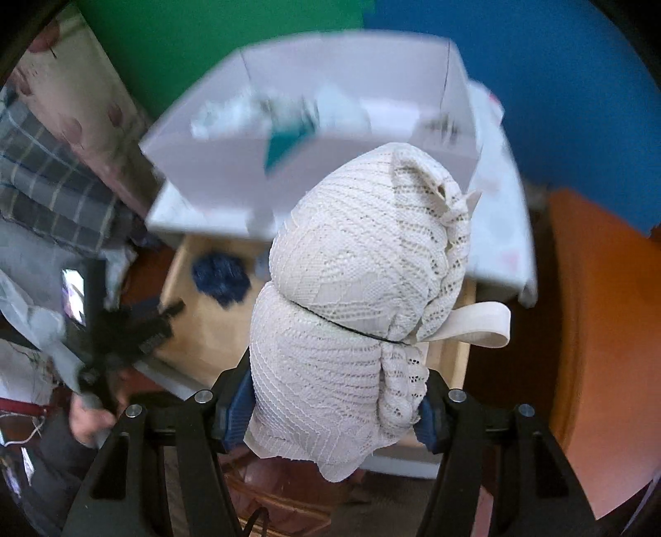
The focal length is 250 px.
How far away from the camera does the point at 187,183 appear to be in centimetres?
24.8

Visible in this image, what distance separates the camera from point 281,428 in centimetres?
8.8

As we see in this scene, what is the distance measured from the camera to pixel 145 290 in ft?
2.688

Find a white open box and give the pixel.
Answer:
[314,120]

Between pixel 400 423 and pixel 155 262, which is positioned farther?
pixel 155 262

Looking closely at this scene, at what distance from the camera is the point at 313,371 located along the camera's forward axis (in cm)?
8.0

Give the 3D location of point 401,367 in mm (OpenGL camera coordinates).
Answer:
(23, -28, -76)

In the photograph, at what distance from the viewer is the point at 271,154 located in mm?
180

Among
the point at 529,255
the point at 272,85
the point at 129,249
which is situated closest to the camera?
the point at 529,255

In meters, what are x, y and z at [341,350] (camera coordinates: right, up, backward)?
(0.004, -0.022, -0.077)

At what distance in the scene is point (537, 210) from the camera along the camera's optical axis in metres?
0.570

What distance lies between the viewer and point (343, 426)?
81 millimetres

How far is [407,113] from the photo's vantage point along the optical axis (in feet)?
0.973

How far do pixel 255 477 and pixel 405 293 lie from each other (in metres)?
0.812

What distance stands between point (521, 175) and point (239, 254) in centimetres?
69.6

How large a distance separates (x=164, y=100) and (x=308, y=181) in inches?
27.19

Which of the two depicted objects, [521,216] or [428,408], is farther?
[521,216]
